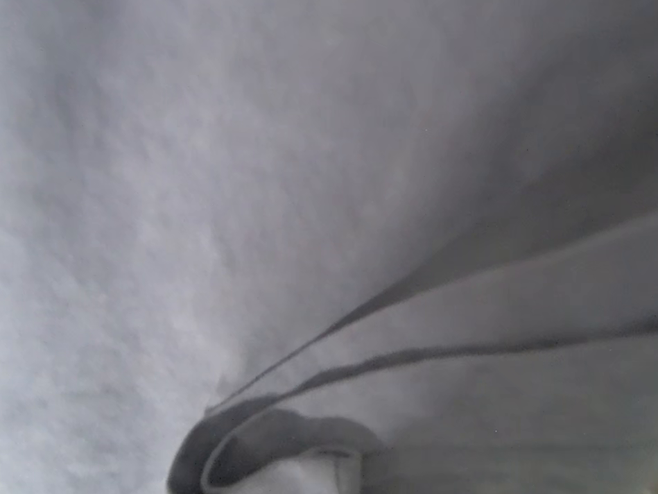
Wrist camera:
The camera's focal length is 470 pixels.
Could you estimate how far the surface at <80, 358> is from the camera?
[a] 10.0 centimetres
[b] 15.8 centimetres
a
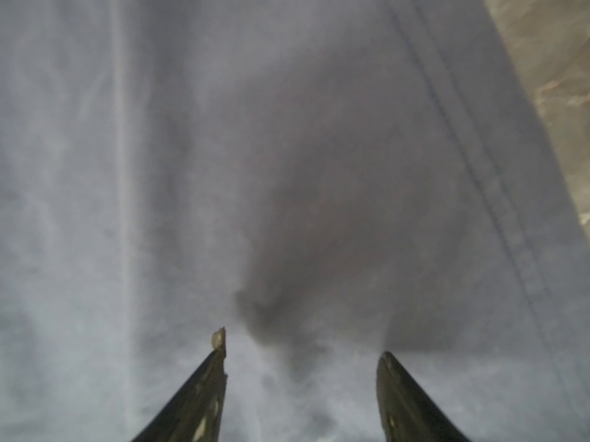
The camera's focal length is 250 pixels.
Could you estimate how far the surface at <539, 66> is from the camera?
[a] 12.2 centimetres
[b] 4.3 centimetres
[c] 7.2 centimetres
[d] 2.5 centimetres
c
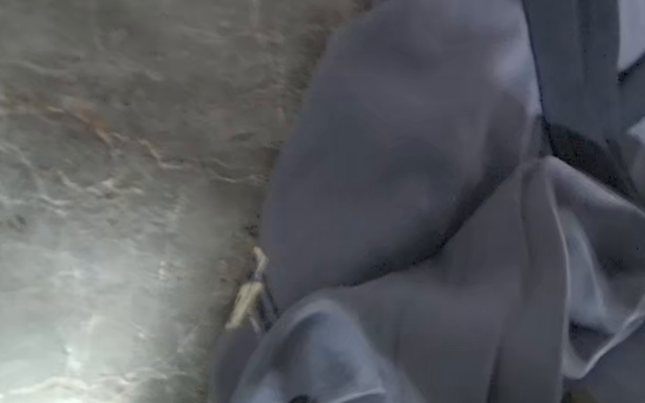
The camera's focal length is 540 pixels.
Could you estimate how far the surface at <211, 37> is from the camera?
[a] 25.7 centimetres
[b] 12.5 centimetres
b
